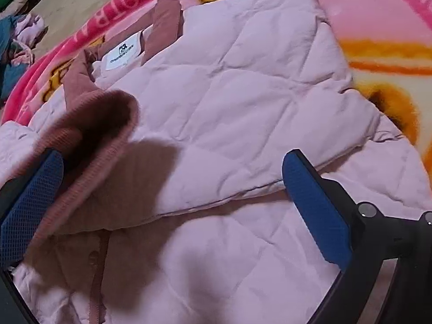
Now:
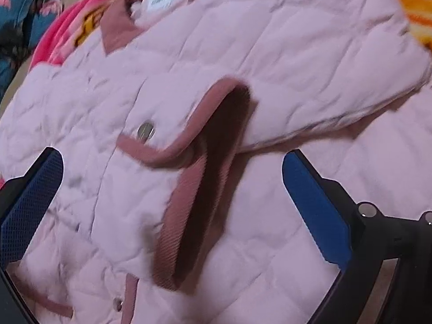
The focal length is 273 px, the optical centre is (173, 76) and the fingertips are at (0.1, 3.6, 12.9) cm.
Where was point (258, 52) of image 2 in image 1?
[197, 119]
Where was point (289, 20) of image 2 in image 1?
[228, 85]
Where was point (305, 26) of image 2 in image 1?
[242, 92]
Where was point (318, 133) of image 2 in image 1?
[252, 197]
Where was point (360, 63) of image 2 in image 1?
[296, 127]
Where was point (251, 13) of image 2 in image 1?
[192, 78]
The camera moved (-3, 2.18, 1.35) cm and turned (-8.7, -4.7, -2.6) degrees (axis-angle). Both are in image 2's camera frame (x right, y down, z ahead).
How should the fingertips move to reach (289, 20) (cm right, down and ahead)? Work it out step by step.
Match in image 1: (228, 85)
Lens distortion: too large to triangulate
Depth by eye ~ 20.1 cm
Right of the camera ~ 9.3 cm
Down from the camera ~ -4.5 cm
From the fingertips = (right, down, depth) - fingertips = (9.3, -4.5, 20.1) - (0.1, 3.6, 12.9) = (9.2, -8.1, 7.2) cm
Would the fingertips close on that exact spot? no
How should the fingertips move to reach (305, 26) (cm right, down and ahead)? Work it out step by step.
Match in image 1: (242, 92)
Lens distortion: too large to triangulate
Depth by eye ~ 18.9 cm
Right of the camera ~ 10.1 cm
Down from the camera ~ -3.8 cm
From the fingertips = (right, down, depth) - fingertips = (10.1, -3.8, 18.9) - (0.1, 3.6, 12.9) = (10.0, -7.4, 6.0) cm
Would the fingertips close on that exact spot? no
